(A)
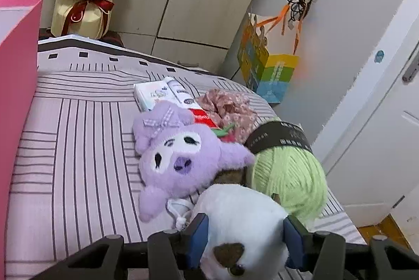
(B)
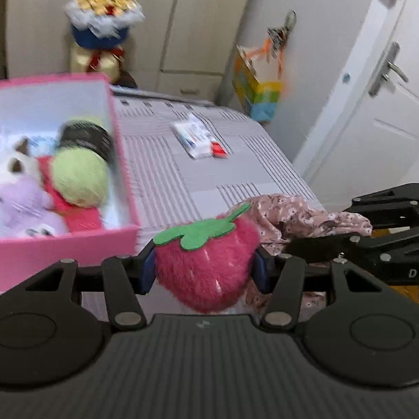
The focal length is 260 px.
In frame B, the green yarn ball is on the left.
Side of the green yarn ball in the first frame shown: right.
